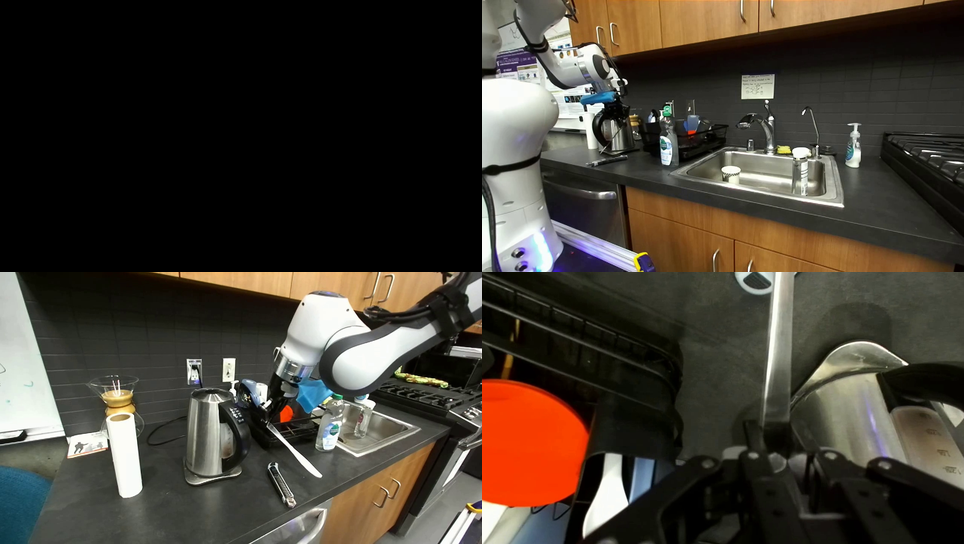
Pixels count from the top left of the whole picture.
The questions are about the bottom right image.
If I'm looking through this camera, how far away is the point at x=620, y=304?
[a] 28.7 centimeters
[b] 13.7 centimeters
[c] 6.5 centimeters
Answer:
[a] 28.7 centimeters
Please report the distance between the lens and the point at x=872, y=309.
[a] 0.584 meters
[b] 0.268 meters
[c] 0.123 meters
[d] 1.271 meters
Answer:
[b] 0.268 meters
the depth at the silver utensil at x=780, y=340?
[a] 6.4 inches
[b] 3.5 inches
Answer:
[a] 6.4 inches
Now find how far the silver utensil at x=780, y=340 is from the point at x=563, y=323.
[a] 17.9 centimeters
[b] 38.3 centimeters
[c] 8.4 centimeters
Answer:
[a] 17.9 centimeters
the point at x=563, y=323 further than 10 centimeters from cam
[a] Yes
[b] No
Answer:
[a] Yes
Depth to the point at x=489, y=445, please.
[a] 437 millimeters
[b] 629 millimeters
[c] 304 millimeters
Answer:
[c] 304 millimeters
